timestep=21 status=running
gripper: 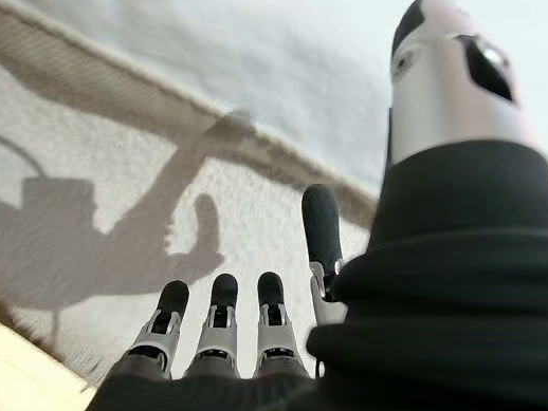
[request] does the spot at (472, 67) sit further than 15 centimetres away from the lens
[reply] no
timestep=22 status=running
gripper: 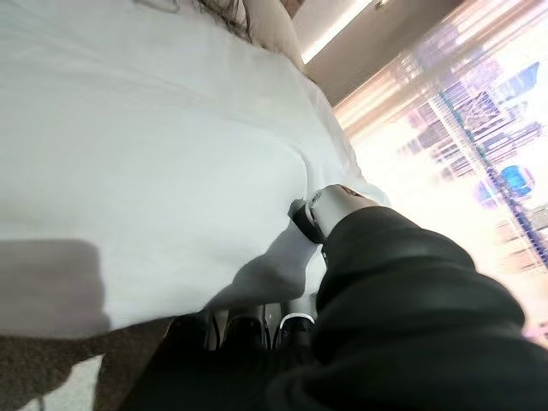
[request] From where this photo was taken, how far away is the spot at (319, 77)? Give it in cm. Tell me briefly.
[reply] The spot at (319, 77) lies at roughly 263.2 centimetres from the camera.
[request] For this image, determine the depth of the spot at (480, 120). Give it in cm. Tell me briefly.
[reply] The spot at (480, 120) has a depth from the camera of 184.6 centimetres.
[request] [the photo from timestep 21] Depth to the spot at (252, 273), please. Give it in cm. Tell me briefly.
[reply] The estimated depth of the spot at (252, 273) from the camera is 20.7 centimetres.
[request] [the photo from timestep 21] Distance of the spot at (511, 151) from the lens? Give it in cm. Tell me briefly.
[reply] The distance from the camera to the spot at (511, 151) is 5.4 centimetres.
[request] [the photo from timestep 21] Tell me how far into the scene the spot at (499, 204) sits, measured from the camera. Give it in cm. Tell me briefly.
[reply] The spot at (499, 204) appears at a camera distance of 5.1 centimetres.
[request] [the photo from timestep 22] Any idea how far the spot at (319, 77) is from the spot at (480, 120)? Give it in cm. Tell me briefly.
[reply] The spot at (319, 77) and the spot at (480, 120) are 145.0 centimetres apart.
